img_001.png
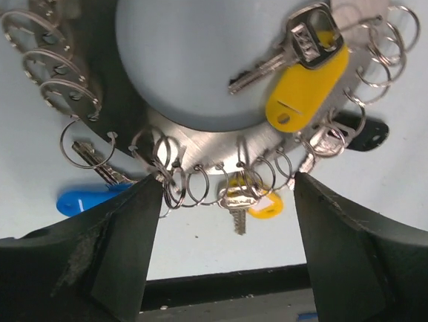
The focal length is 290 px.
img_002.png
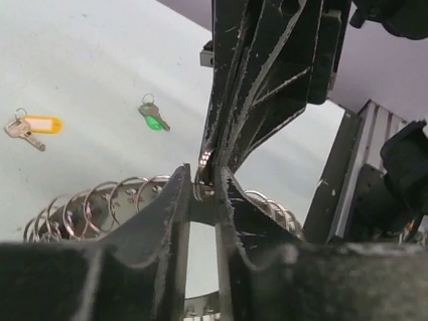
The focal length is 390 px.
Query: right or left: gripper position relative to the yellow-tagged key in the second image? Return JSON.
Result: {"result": "right"}
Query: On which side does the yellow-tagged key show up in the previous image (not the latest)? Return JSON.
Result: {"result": "right"}
